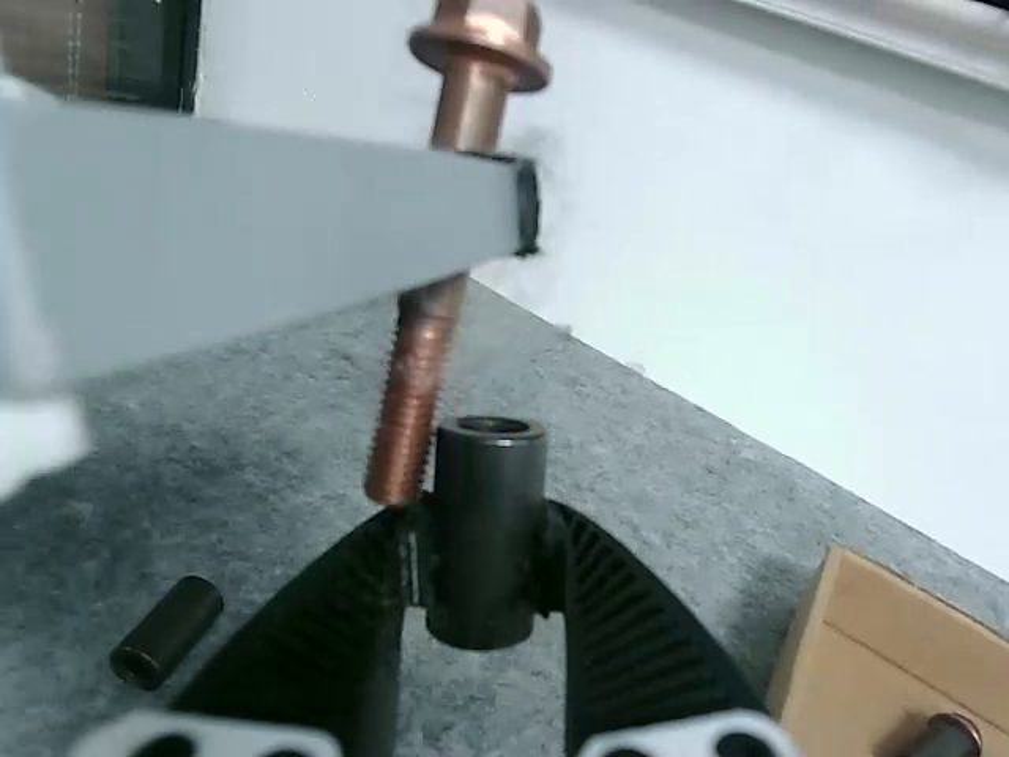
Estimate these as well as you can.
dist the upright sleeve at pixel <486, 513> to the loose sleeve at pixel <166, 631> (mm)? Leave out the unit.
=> 164
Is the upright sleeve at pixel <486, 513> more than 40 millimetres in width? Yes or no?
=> no
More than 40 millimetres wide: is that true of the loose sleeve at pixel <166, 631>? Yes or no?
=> no
